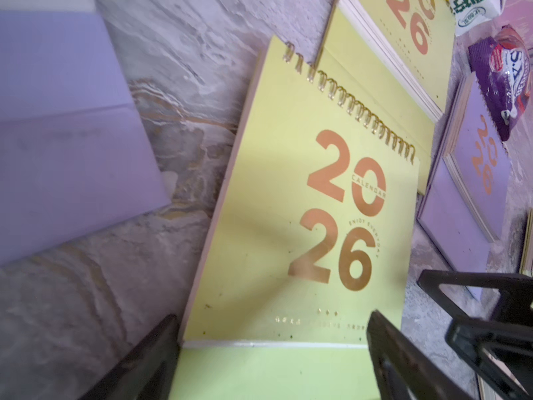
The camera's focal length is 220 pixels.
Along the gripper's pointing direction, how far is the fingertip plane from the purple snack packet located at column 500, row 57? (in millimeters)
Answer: 273 millimeters
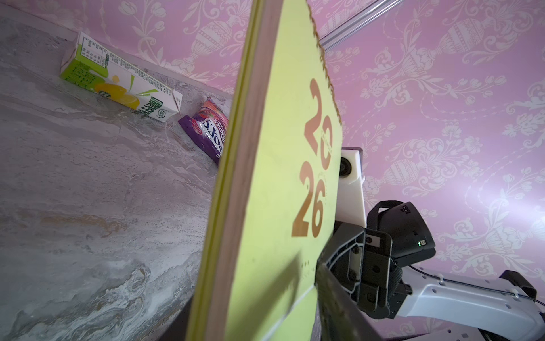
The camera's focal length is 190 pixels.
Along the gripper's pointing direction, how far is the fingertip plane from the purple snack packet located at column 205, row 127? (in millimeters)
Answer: 320 millimeters
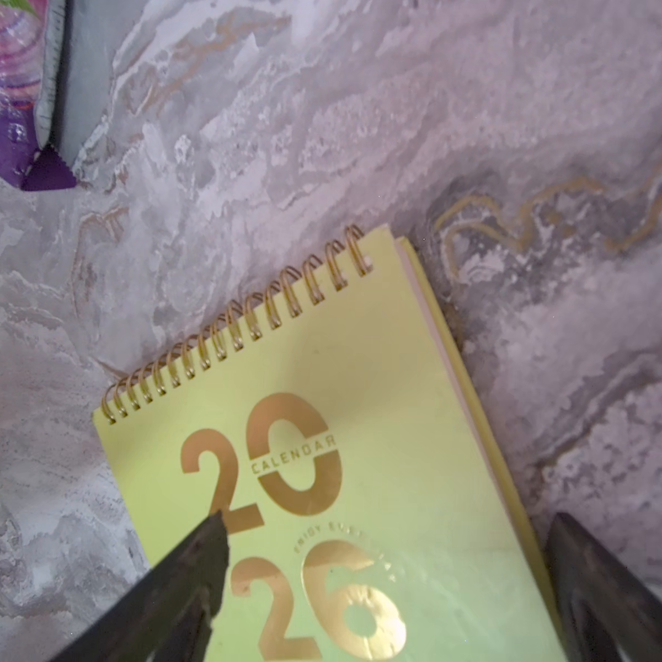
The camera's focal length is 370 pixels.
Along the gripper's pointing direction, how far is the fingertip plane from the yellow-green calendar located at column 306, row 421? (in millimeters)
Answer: 26 millimeters
